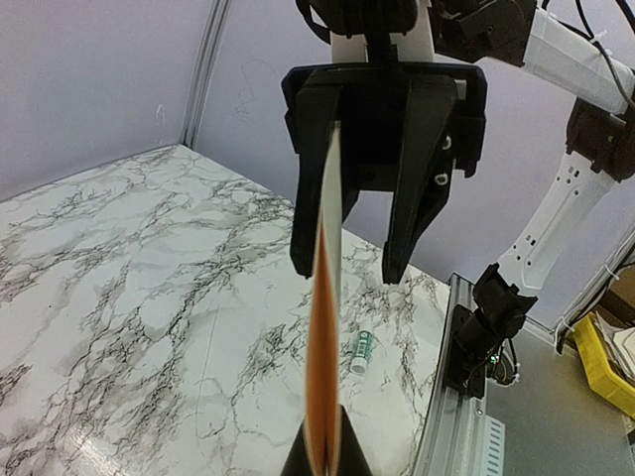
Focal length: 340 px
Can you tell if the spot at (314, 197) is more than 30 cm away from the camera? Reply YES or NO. NO.
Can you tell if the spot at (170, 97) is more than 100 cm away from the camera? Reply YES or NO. NO.
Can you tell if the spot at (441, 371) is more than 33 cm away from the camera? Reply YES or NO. YES.
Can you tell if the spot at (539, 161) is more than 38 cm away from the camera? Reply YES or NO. YES.
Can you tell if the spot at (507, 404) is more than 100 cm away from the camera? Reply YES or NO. NO.
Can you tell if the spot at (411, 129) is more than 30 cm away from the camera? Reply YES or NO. NO.
